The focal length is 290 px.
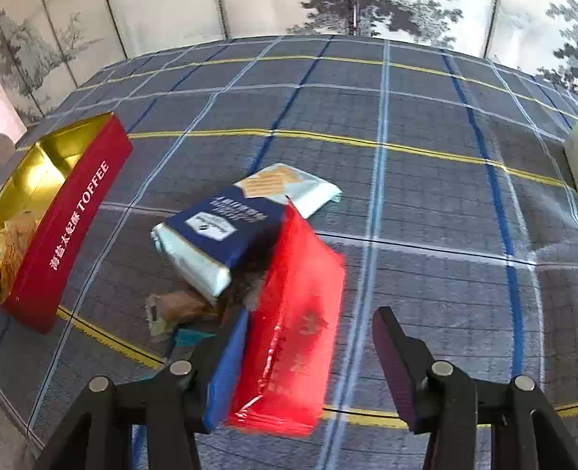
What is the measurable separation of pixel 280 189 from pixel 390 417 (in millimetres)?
153

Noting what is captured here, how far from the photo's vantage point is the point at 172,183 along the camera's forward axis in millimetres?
245

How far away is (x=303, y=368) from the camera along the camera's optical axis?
113mm

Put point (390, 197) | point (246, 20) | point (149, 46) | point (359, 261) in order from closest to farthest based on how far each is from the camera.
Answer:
1. point (359, 261)
2. point (390, 197)
3. point (246, 20)
4. point (149, 46)

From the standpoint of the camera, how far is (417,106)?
0.926 feet

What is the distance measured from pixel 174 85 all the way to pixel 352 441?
48.2cm

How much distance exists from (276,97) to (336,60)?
5.68 inches

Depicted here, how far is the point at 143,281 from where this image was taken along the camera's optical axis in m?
0.19

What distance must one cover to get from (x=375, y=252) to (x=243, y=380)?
0.12m

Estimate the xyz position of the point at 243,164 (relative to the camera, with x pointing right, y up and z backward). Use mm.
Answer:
(-40, 61, -246)

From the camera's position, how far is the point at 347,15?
740 mm

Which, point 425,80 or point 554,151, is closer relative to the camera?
point 554,151

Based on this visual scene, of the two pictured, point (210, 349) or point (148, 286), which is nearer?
point (210, 349)

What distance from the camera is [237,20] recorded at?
85.3 cm

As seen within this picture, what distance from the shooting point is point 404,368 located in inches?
2.87

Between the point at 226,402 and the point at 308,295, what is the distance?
0.206 ft

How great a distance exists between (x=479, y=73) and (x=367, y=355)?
470 mm

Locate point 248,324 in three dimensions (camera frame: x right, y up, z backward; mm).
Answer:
(-16, -34, -107)

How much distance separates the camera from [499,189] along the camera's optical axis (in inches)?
7.88

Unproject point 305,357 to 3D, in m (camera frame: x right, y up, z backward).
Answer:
(0.006, -0.052, -0.115)

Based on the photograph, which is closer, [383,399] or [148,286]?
[383,399]

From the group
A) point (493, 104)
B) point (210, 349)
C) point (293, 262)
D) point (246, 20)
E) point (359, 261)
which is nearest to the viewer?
point (210, 349)

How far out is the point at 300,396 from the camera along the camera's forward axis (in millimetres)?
107
